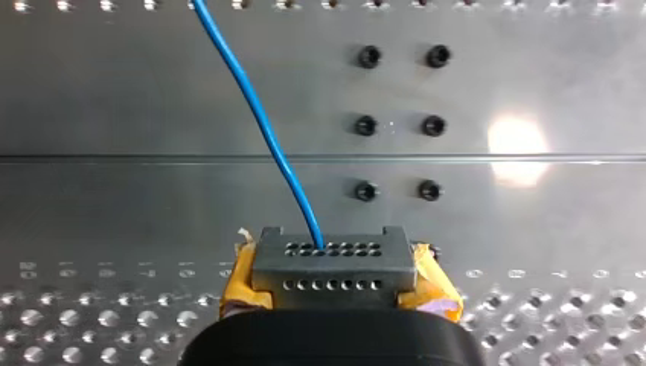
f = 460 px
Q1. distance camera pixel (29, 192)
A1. 22.3 cm

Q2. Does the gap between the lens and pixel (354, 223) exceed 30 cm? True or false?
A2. false

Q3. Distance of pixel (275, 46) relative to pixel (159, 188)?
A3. 8.7 cm

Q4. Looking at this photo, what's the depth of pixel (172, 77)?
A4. 21.3 cm

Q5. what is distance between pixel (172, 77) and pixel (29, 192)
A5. 9.1 cm

